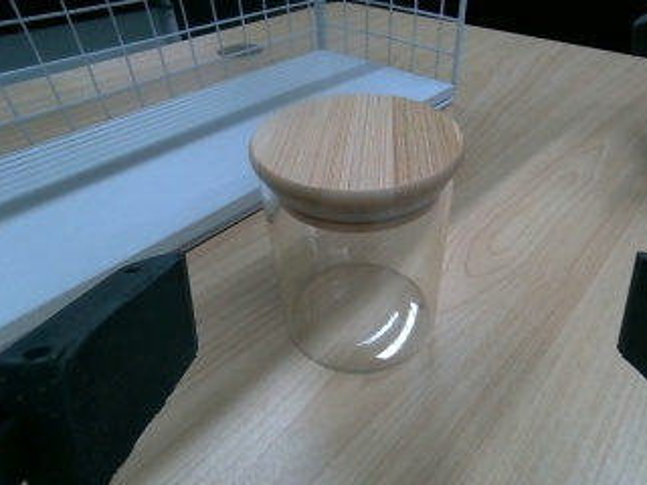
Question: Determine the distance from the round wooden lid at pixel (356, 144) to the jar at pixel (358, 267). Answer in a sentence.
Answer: The 3D distance between the round wooden lid at pixel (356, 144) and the jar at pixel (358, 267) comes to 3.8cm.

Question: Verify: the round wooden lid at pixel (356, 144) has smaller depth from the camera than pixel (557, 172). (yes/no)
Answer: Yes.

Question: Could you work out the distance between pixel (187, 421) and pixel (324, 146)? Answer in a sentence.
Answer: The segment joining pixel (187, 421) and pixel (324, 146) has a length of 10.9cm.

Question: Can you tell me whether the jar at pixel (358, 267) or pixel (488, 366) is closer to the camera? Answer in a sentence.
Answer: From the camera's viewpoint, the closer of the jar at pixel (358, 267) and pixel (488, 366) is the jar at pixel (358, 267).

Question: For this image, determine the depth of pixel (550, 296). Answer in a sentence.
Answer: Pixel (550, 296) has a depth from the camera of 19.3cm.

